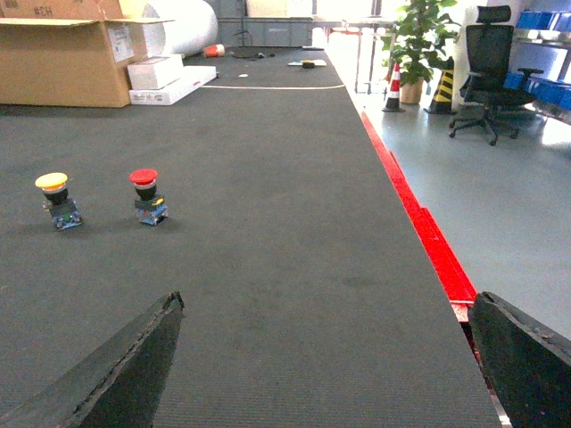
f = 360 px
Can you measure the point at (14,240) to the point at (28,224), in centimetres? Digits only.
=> 4.3
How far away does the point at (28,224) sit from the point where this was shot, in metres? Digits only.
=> 0.541
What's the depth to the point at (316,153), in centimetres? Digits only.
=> 82.0
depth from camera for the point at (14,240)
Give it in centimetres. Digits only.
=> 50.6
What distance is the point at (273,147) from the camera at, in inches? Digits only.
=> 33.6
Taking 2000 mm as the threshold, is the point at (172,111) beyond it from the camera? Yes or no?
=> no
